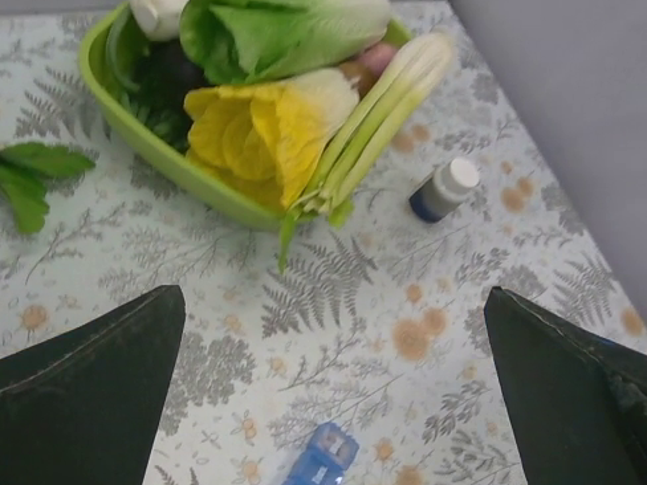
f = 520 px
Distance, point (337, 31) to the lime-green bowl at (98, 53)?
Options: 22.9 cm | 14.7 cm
22.9 cm
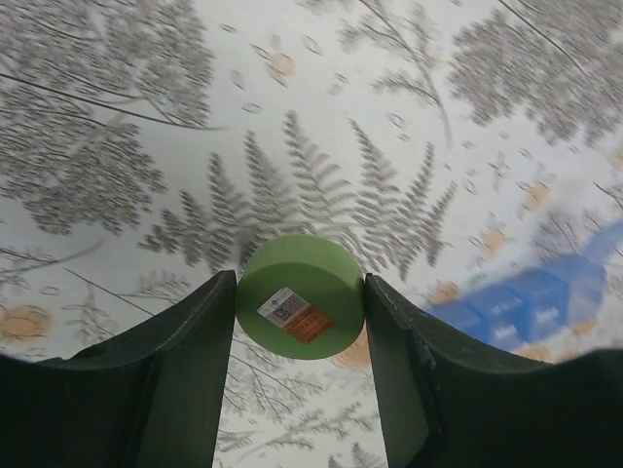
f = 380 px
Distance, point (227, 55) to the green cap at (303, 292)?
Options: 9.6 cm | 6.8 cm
9.6 cm
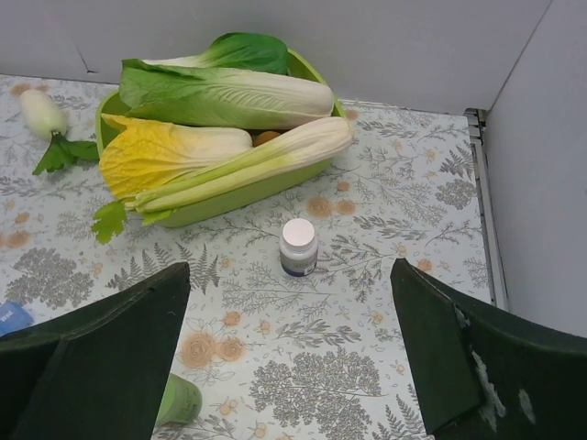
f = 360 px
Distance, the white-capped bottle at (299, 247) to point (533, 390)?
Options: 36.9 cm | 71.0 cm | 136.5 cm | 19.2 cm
36.9 cm
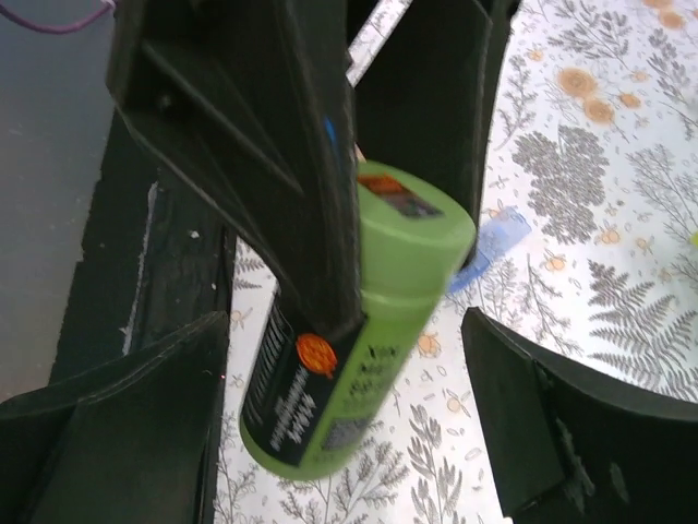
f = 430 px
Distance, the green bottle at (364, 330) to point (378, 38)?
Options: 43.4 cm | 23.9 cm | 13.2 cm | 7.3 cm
43.4 cm
